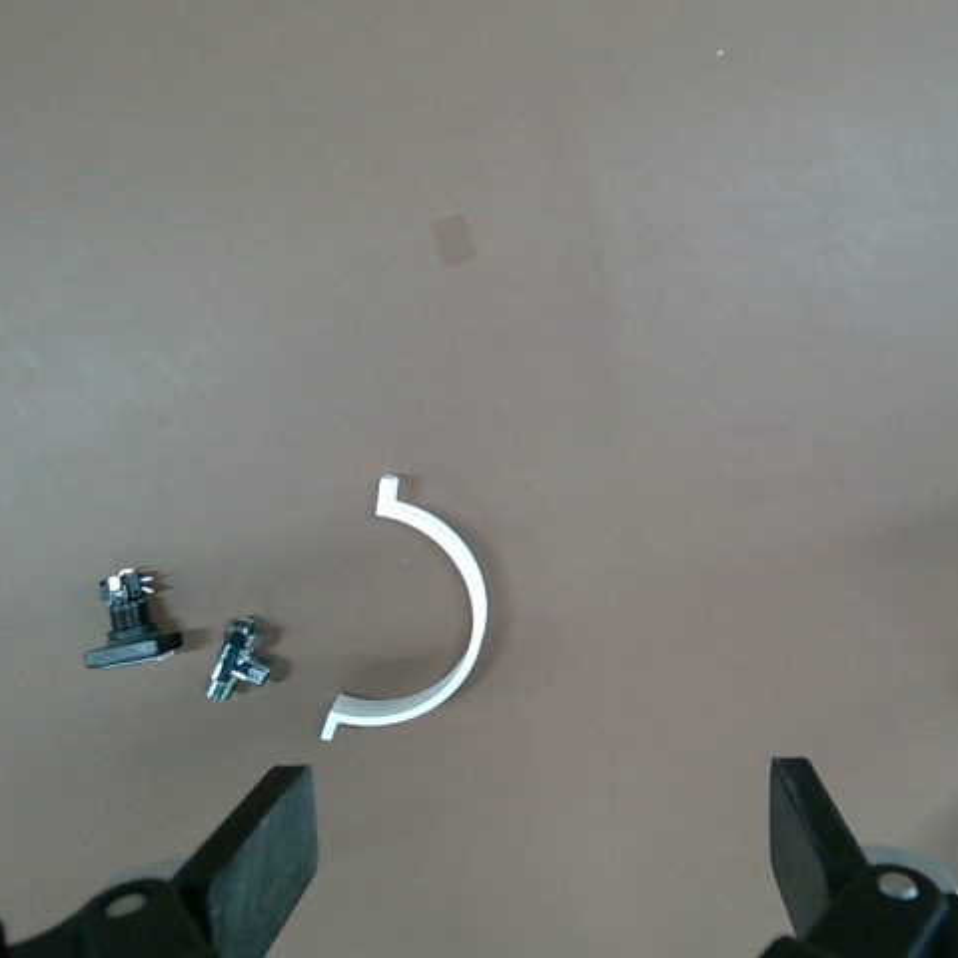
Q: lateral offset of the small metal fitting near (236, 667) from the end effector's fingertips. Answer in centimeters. It comes to 24.1cm to the left.
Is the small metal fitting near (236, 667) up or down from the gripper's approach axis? It's down.
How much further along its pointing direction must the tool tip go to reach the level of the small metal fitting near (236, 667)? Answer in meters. Something like 0.366m.
